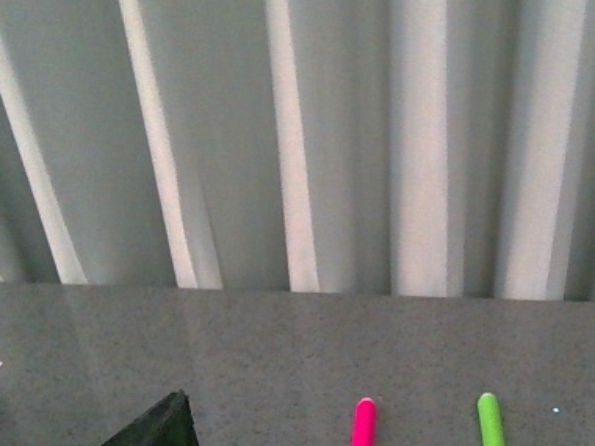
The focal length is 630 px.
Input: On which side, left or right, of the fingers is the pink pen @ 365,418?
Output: left
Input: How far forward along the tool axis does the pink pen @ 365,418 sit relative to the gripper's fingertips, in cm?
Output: about 28.0 cm
